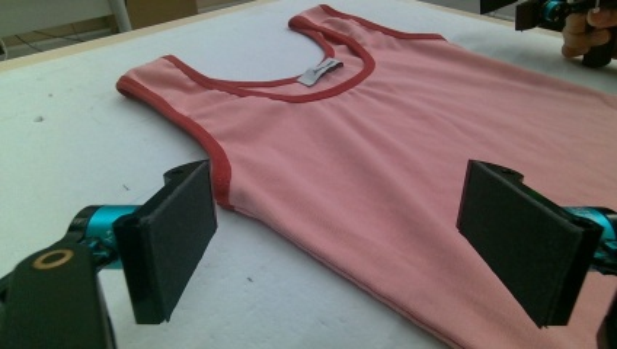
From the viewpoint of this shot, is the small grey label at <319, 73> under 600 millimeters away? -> yes
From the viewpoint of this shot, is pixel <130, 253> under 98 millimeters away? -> yes
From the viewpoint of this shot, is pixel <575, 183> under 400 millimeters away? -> yes
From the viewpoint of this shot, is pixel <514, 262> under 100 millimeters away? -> yes
